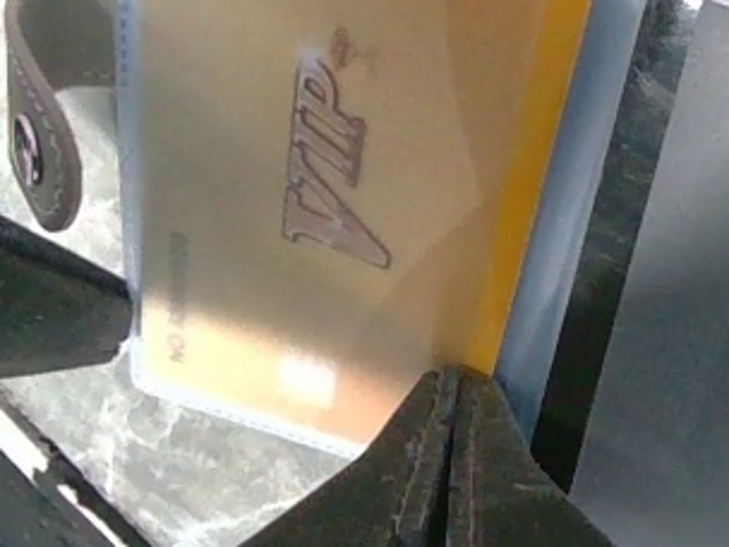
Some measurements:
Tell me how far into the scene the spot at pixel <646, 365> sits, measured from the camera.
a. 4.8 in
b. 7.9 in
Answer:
a
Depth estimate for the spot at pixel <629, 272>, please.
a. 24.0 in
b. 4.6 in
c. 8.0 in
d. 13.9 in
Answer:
b
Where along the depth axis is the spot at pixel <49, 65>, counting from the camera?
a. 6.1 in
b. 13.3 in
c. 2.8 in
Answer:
a
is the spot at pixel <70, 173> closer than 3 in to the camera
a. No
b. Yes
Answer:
a
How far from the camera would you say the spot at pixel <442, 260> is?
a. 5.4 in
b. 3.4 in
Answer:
a
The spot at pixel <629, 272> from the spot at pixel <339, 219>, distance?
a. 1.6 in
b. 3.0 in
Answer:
a
